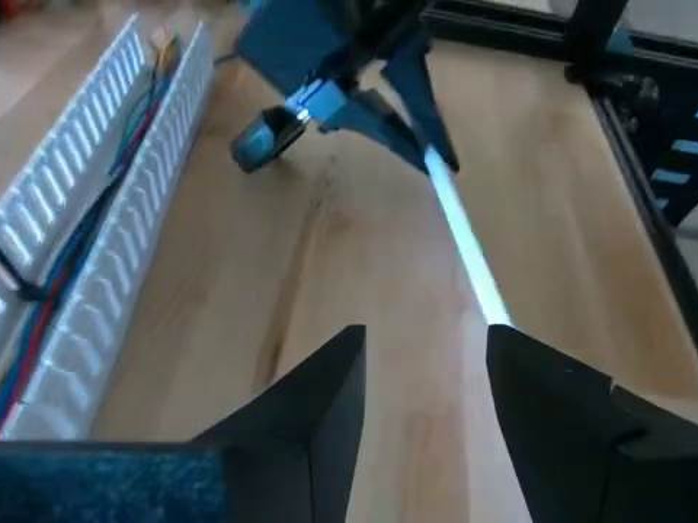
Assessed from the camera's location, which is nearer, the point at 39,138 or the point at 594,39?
the point at 39,138

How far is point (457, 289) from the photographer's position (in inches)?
10.58

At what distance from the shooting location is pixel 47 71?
1.214 feet

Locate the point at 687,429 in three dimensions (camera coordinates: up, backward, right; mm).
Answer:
(-22, -57, 44)

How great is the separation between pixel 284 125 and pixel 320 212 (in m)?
0.056

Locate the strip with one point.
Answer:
(460,223)

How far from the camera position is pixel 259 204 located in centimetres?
29.8

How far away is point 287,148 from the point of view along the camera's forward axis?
337mm

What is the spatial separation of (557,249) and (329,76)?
178 millimetres

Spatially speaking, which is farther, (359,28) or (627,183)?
(627,183)

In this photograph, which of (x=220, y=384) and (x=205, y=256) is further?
(x=205, y=256)

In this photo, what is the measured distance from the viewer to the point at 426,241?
0.955 feet

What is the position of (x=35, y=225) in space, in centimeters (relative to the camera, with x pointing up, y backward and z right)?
(1.8, -24.2, -15.4)

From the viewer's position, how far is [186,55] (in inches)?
12.52

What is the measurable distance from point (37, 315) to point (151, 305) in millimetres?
50

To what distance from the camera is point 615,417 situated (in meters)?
0.061

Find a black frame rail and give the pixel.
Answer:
[640, 160]

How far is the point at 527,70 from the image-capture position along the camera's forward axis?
1.507 ft

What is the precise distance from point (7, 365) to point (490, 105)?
1.251 feet
